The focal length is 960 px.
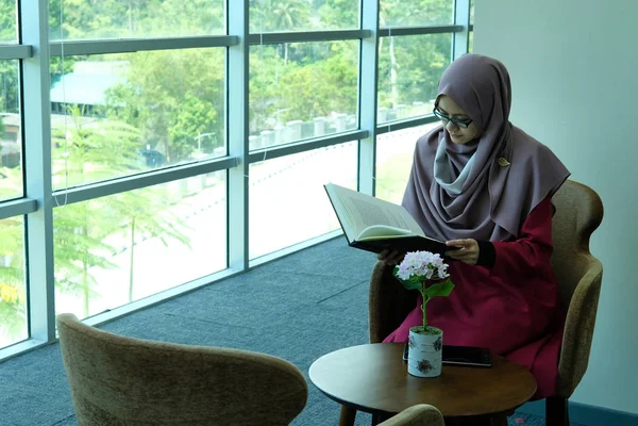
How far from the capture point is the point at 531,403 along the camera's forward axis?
11.3 ft

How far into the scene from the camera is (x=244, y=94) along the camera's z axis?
5.38 meters

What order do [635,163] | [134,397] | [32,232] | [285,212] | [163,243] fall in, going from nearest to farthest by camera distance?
[134,397], [635,163], [32,232], [163,243], [285,212]

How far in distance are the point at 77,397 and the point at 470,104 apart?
4.75 feet

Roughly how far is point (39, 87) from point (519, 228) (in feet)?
7.33

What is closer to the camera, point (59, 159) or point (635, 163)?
point (635, 163)

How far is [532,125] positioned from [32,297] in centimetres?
231

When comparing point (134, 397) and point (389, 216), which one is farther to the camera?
point (389, 216)

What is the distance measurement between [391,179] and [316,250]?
1.48m

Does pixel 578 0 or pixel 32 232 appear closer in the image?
pixel 578 0

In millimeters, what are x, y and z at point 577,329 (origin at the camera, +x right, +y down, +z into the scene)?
(697, 313, 2572)

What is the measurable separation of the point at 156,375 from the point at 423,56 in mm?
6371

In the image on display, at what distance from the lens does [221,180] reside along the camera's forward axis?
5457 millimetres

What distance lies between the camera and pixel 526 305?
9.02 ft

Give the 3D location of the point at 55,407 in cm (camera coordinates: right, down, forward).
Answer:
(-97, 71, 352)

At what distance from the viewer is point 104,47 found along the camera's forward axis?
4457 millimetres

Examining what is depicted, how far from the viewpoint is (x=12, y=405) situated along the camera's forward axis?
3.53m

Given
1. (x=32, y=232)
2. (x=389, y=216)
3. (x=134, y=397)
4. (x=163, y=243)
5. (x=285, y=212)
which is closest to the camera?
(x=134, y=397)

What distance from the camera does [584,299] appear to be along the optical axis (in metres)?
2.55

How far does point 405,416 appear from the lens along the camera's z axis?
1.53 metres

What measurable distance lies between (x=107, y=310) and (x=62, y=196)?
0.70 metres

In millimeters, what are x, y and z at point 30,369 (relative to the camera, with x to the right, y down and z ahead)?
(-1180, 637, 3908)

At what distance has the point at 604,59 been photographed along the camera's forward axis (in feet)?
10.4
